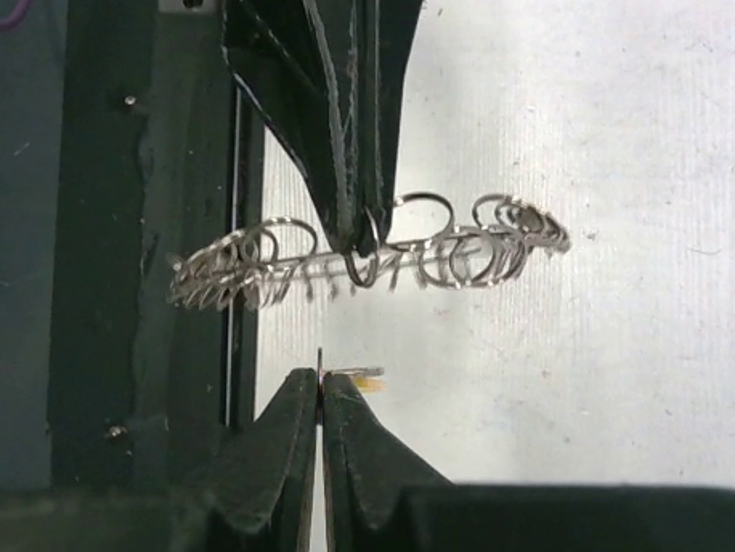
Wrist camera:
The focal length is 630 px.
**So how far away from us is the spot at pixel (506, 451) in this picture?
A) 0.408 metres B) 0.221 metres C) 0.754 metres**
A

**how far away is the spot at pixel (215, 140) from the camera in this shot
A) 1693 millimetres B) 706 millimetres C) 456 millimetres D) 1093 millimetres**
C

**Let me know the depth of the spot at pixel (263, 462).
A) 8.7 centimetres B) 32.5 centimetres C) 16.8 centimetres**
A

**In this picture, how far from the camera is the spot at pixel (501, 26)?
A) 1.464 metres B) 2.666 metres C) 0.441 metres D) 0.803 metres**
C

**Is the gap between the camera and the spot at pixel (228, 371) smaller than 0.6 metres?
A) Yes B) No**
A

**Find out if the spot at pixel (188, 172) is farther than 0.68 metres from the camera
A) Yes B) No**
B

